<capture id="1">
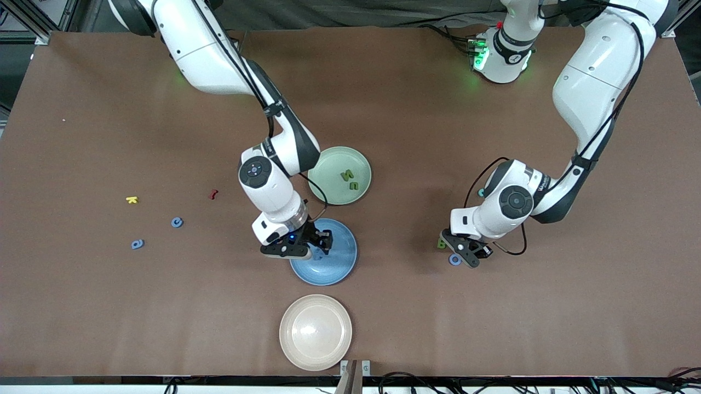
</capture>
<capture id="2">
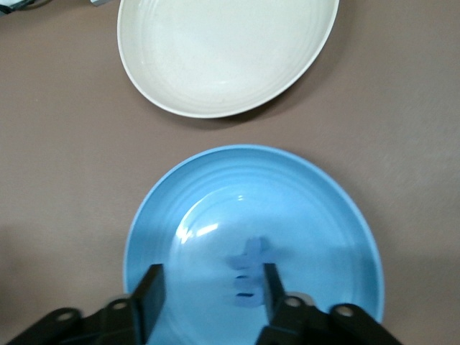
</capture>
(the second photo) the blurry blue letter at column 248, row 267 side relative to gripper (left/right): right
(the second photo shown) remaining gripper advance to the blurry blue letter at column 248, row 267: 6.1 cm
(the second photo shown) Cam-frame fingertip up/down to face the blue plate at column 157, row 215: up
